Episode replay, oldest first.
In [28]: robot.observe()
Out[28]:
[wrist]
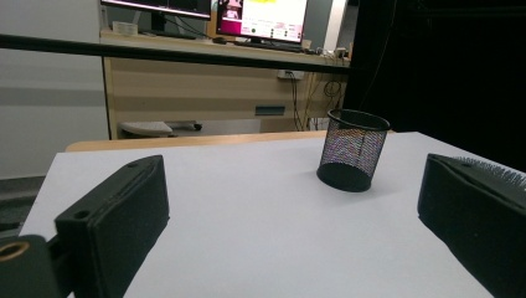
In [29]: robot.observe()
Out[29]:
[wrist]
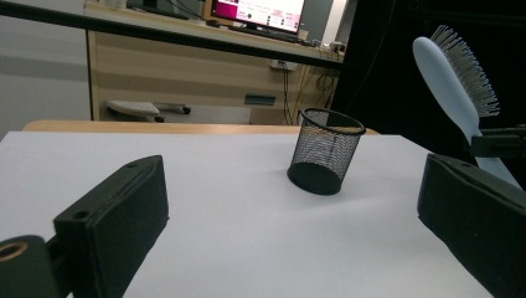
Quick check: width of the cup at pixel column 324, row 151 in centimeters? 7.6 centimetres.
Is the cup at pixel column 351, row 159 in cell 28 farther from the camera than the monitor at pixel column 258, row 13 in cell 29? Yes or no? No.
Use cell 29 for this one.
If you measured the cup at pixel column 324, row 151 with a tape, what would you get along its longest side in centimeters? 12.8 centimetres.
